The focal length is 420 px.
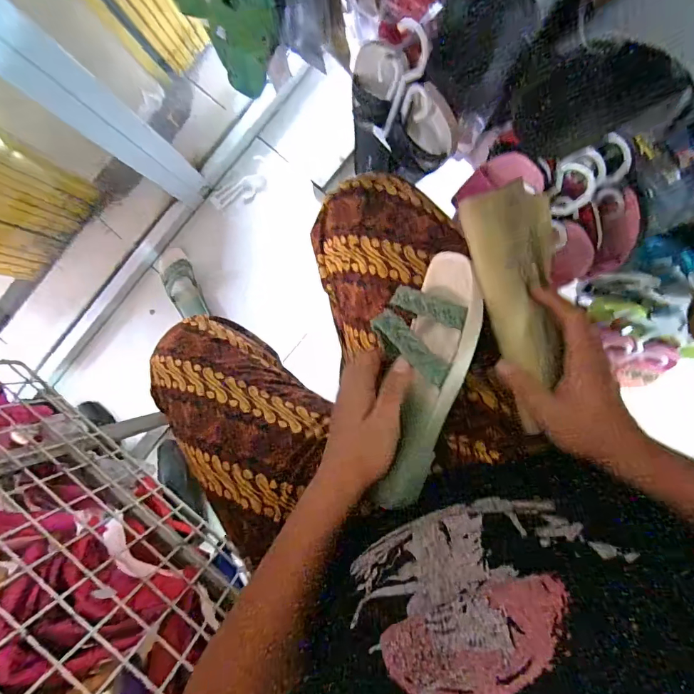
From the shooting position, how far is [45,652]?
1.353ft

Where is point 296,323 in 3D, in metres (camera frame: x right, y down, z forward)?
(-0.126, -0.057, 1.039)

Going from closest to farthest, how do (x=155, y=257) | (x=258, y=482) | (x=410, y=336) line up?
1. (x=410, y=336)
2. (x=258, y=482)
3. (x=155, y=257)

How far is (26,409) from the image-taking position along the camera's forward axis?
68.7 centimetres

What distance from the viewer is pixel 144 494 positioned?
711 mm

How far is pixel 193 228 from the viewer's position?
1.006 meters

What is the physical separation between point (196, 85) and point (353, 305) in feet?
2.882

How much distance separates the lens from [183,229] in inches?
39.67

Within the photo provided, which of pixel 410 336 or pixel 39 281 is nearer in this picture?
pixel 410 336

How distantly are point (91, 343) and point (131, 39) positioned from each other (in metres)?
0.659

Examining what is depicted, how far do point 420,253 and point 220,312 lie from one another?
2.295 feet

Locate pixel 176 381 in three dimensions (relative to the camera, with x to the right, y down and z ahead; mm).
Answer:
(-211, 43, 517)

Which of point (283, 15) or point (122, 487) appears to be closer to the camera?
point (283, 15)

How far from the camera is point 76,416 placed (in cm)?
74.5

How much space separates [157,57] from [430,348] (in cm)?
98.7

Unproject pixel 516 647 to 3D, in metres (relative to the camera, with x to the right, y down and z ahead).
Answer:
(0.077, 0.136, 0.190)

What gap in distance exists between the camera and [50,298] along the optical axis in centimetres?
103.9

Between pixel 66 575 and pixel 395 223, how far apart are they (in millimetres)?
559

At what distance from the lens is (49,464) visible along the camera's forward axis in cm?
60.7

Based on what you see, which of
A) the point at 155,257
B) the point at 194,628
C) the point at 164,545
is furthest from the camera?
the point at 155,257

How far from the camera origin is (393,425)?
0.344 meters

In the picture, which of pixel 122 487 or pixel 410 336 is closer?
pixel 410 336

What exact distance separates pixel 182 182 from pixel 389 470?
0.832 metres
